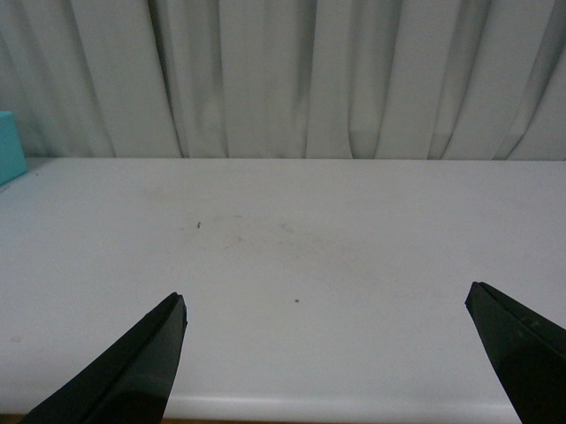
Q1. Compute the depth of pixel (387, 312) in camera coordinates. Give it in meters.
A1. 0.36 m

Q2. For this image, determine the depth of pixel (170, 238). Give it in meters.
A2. 0.48 m

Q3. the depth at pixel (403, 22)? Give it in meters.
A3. 0.53 m

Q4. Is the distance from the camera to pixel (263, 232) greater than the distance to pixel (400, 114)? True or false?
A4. false

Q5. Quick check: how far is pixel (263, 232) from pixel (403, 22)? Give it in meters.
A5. 0.38 m

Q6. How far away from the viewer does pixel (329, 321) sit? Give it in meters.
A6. 0.35 m

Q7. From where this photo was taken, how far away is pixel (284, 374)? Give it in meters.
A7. 0.31 m

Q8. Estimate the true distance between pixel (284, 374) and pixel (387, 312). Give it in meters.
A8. 0.13 m

